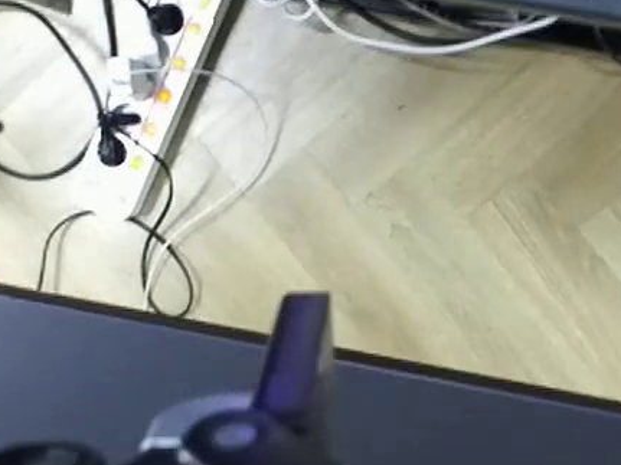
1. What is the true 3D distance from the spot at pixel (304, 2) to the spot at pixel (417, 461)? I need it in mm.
888 mm
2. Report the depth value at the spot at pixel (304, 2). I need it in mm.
1289 mm
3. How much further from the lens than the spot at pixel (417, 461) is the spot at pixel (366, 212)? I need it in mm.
831 mm
